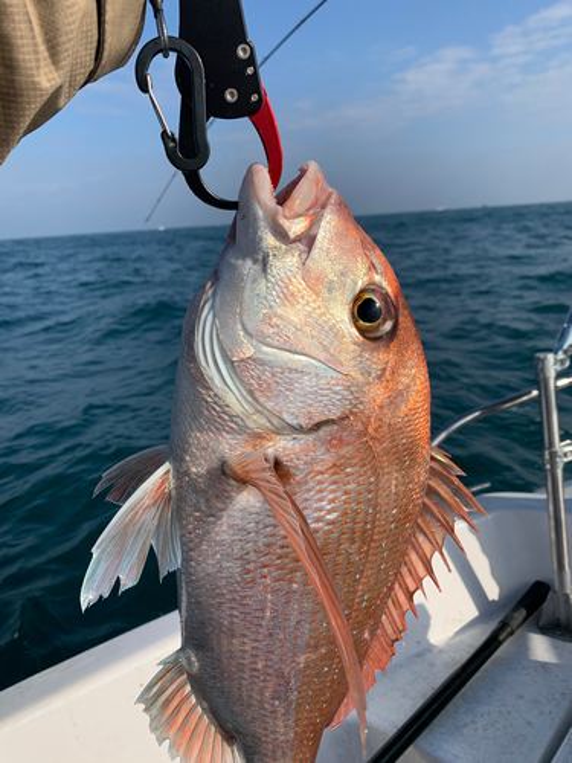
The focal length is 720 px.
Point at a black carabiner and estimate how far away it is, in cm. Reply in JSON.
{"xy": [196, 103], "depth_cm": 35.9}
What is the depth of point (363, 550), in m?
0.396
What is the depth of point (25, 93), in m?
0.312
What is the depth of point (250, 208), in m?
0.375
